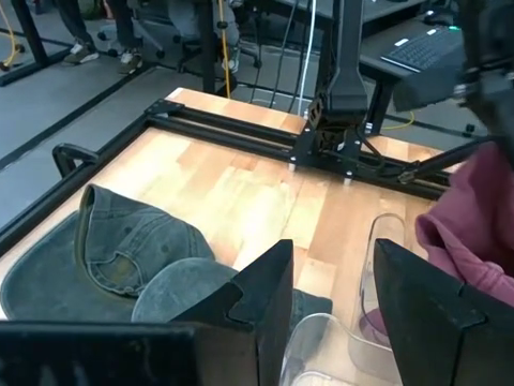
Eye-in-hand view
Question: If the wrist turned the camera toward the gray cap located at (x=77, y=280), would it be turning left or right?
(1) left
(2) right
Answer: 1

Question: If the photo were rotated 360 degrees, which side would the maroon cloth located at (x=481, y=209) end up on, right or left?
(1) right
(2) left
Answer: 1

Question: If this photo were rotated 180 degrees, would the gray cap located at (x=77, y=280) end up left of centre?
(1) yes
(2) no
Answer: 2

